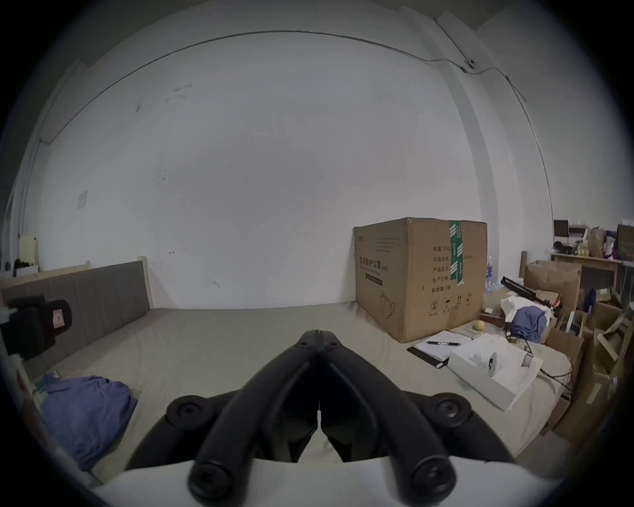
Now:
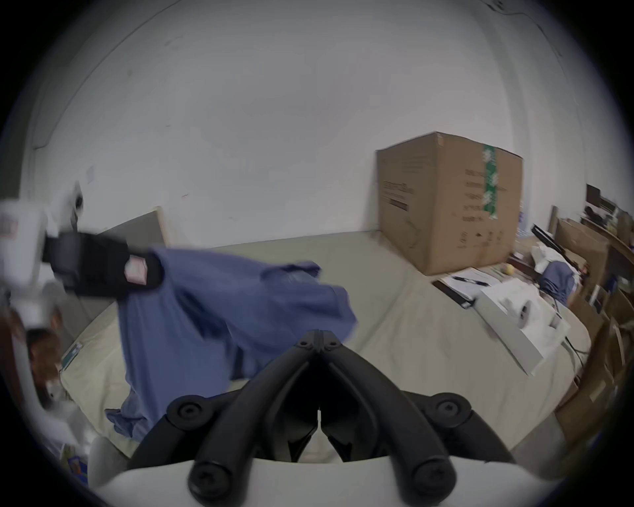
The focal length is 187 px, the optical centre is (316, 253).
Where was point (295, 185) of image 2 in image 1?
[278, 258]
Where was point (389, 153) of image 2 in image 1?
[365, 232]
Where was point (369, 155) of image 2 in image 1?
[347, 230]
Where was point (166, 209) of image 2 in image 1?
[152, 261]
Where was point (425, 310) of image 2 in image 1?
[401, 375]
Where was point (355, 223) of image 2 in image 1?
[333, 295]
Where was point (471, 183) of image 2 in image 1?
[439, 257]
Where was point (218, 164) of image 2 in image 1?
[207, 228]
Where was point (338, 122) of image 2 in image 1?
[321, 200]
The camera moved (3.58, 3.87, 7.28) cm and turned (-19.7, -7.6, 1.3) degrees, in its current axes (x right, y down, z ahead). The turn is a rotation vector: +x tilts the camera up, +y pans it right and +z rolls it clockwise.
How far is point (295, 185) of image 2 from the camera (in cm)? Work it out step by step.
Match in image 1: (278, 258)
Lens distortion: small
Without the rotation = (278, 258) rotated by (19.7, 7.6, -1.3) degrees = (302, 193)
Shift in y = 193 - 185 = 8 px, too small to triangulate
Estimated depth ≈ 105.1 cm
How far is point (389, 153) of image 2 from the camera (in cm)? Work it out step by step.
Match in image 1: (365, 232)
Lens distortion: too large to triangulate
Estimated depth ≈ 80.7 cm
